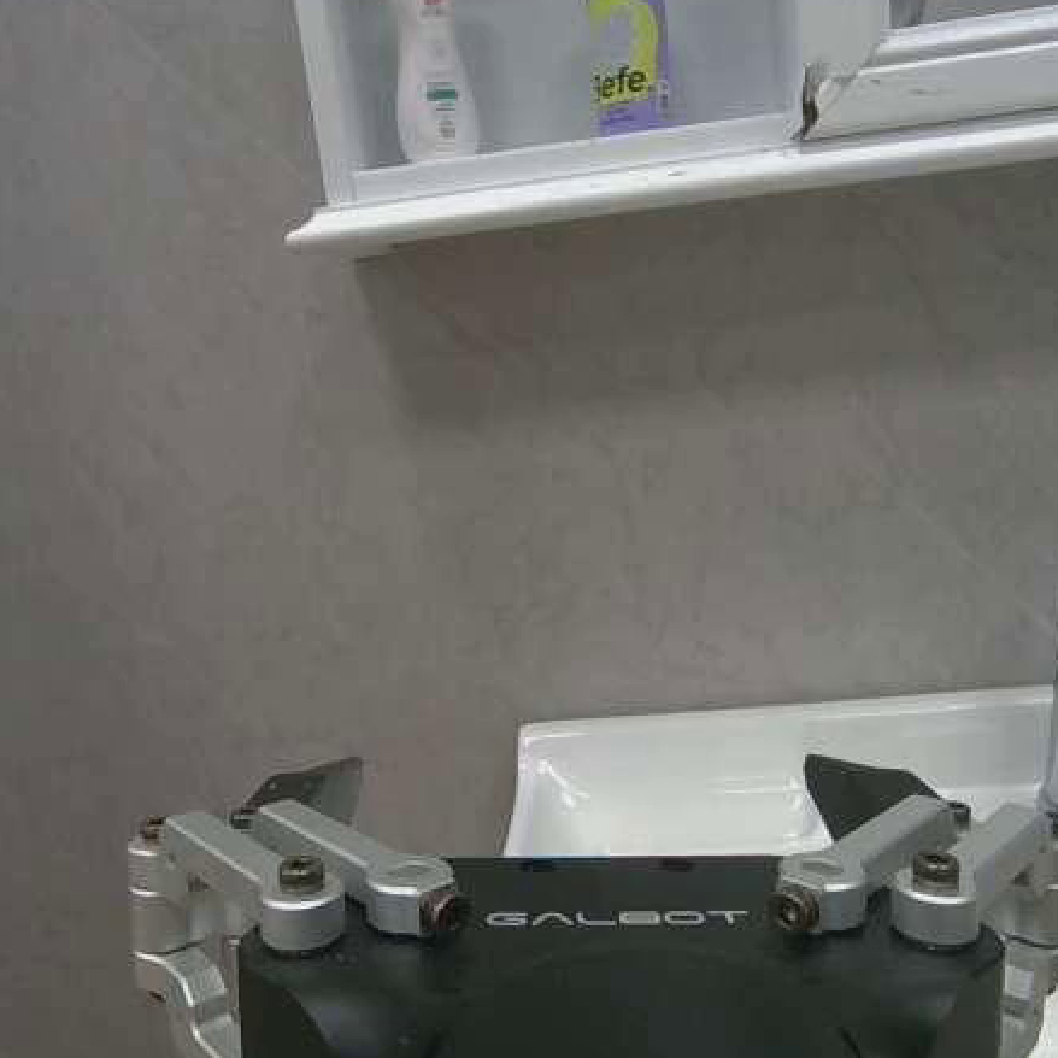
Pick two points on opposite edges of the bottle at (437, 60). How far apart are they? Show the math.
True size: about 3.8 cm
Endpoints: (399, 64), (461, 58)
Size in the image = sqrt((461 - 399)^2 + (64 - 58)^2) = 62 px
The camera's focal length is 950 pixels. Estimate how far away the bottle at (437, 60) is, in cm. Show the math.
Distance from the camera = focal length * true size / size in the image = 950 * 3.8 / 62 = 58.2 cm
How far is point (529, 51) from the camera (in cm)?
62.1
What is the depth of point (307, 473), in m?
0.713
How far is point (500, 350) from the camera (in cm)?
67.3
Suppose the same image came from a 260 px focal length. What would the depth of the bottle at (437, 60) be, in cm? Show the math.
Distance from the camera = focal length * true size / size in the image = 260 * 3.8 / 62 = 15.9 cm
